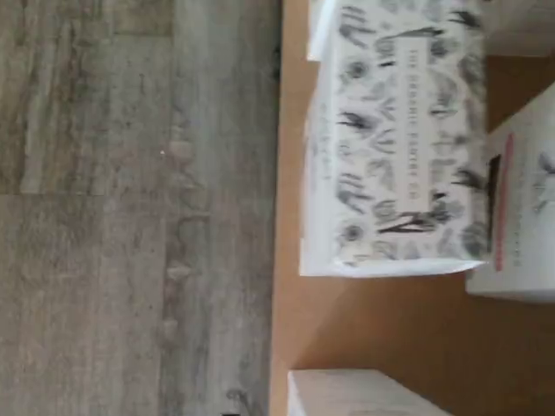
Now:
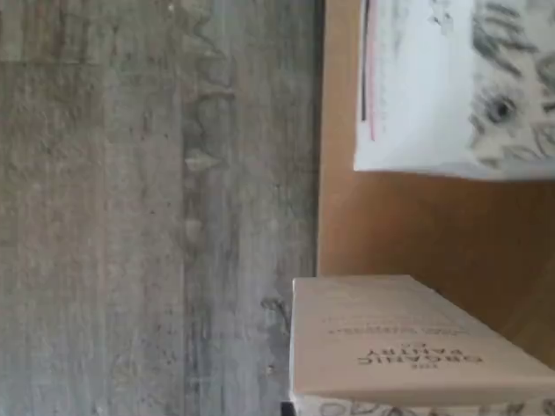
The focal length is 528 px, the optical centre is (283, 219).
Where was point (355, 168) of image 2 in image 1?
[300, 273]
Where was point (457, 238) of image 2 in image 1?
[385, 332]
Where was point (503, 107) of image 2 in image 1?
[354, 232]
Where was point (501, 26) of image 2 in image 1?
[351, 185]
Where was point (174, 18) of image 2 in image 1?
[164, 160]
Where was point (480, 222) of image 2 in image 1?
[402, 319]
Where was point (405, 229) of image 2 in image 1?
[343, 324]
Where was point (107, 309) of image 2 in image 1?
[92, 401]
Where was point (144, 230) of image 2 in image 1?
[129, 330]
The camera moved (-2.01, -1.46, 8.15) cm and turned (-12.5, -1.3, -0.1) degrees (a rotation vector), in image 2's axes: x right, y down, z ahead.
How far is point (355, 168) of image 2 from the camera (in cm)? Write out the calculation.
Match in image 1: (300, 273)
Lens distortion: small
Corrected for the turn = (300, 273) rotated by (12.5, 1.3, 0.1) degrees = (312, 157)
Parallax in x = 312 - 355 = -43 px
Pixels from centre = 312 - 283 = 29 px
Depth = (focal length · move right - pixels from centre · move ahead) / parallax = (528 · (-2.01) - 29 · 8.15) / (-43) = (-1061.28 - 236.35) / (-43) = -1297.63 / (-43) = 30.2 cm
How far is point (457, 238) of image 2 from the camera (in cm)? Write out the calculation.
Match in image 1: (385, 332)
Lens distortion: small
Corrected for the turn = (385, 332) rotated by (12.5, 1.3, 0.1) degrees = (395, 216)
Parallax in x = 395 - 457 = -62 px
Pixels from centre = 395 - 283 = 112 px
Depth = (focal length · move right - pixels from centre · move ahead) / parallax = (528 · (-2.01) - 112 · 8.15) / (-62) = (-1061.28 - 912.8) / (-62) = -1974.08 / (-62) = 31.8 cm
